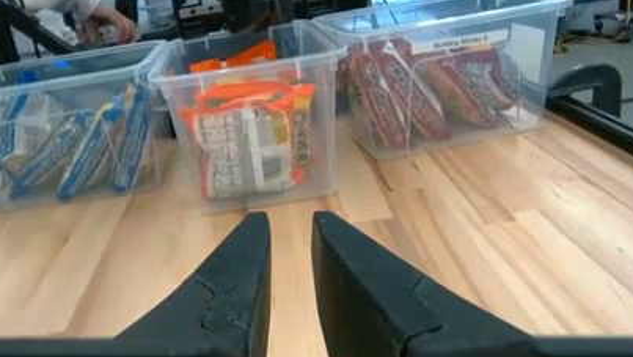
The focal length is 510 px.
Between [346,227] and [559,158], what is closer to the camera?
[346,227]

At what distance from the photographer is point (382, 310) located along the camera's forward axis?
6.9 centimetres

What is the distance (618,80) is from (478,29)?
0.249m

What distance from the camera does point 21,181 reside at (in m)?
0.556

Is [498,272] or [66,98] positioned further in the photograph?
[66,98]

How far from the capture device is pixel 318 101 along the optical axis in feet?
1.486

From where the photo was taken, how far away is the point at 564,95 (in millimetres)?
674

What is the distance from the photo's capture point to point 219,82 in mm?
419

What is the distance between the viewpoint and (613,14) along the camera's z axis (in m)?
4.371

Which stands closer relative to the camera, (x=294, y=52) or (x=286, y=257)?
(x=286, y=257)

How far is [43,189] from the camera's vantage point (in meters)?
0.564

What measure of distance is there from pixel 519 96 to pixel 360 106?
0.193 metres

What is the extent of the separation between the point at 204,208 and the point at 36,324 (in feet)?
0.591

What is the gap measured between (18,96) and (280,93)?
0.296 metres

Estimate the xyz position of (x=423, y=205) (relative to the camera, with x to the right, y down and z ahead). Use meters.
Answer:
(0.097, 0.024, 0.494)

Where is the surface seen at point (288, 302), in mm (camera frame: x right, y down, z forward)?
(-22, 91, 381)

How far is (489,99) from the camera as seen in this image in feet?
1.988

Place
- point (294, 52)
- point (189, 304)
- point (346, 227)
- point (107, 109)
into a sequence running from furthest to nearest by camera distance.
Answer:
1. point (294, 52)
2. point (107, 109)
3. point (346, 227)
4. point (189, 304)

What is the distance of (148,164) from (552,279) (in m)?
0.410

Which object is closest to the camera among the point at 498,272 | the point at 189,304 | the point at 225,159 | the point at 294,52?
the point at 189,304

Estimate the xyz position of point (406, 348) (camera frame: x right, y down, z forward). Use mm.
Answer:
(10, 20, 63)

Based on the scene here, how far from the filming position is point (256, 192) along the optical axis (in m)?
0.490

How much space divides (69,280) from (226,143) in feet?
0.600
